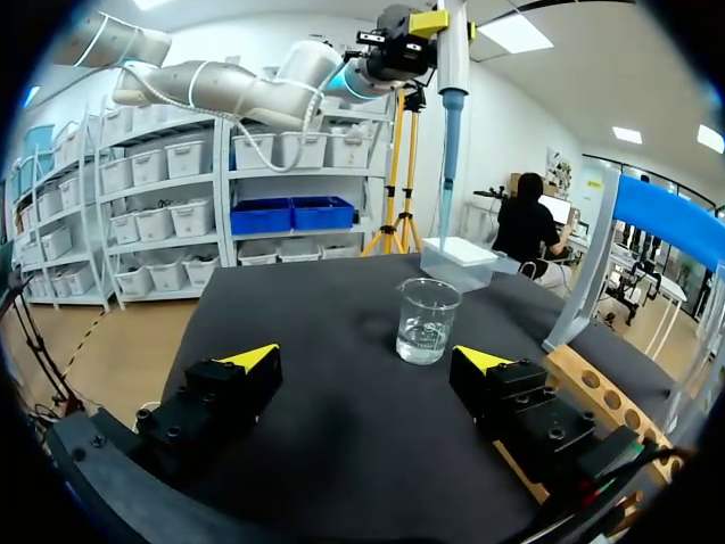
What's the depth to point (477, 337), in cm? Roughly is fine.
It's about 29 centimeters away.
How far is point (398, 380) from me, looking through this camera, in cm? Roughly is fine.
Roughly 23 centimeters from the viewpoint.
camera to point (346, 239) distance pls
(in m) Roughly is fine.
The camera is 2.17 meters from point (346, 239).
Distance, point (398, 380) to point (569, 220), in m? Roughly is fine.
I get 2.14 meters.
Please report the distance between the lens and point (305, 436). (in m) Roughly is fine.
Approximately 0.16 meters.
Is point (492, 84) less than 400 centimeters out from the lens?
yes
